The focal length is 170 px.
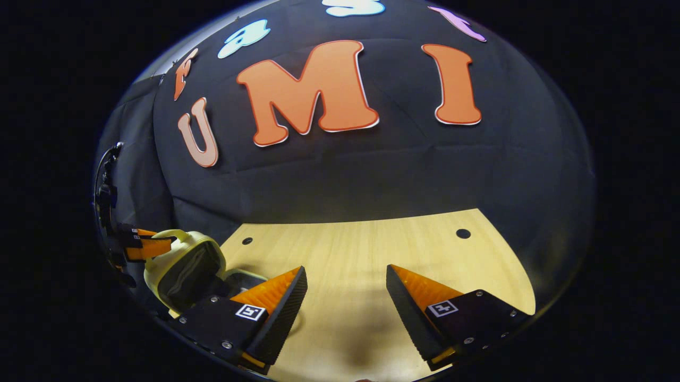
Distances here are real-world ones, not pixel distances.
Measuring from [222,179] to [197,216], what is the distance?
31.1cm

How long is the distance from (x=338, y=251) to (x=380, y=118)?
44.1 centimetres

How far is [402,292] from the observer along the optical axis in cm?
9.6

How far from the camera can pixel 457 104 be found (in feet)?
0.999

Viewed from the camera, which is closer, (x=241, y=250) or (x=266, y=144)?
(x=266, y=144)

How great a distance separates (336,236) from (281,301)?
0.486 metres

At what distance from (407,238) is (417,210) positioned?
122 mm

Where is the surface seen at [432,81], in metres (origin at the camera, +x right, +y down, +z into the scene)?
(0.230, -0.324, 0.283)

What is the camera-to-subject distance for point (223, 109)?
367mm

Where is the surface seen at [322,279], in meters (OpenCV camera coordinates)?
(-0.047, 0.255, 0.406)

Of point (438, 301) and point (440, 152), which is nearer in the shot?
point (438, 301)

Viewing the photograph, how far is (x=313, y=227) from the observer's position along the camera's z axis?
0.634 meters

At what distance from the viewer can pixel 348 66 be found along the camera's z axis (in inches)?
11.41

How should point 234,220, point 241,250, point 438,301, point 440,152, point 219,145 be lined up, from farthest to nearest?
1. point 234,220
2. point 241,250
3. point 219,145
4. point 440,152
5. point 438,301

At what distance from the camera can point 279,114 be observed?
14.92 inches

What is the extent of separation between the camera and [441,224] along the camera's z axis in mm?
503

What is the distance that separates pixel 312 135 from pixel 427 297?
437mm

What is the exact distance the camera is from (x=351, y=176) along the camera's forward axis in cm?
48.5

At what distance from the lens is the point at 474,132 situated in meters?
0.340

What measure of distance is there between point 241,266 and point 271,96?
615 mm

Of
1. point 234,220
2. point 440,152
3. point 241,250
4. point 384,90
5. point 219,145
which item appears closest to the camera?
point 384,90

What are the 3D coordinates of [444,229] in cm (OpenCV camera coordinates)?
(34.3, 12.5, 47.5)

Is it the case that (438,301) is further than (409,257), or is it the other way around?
(409,257)
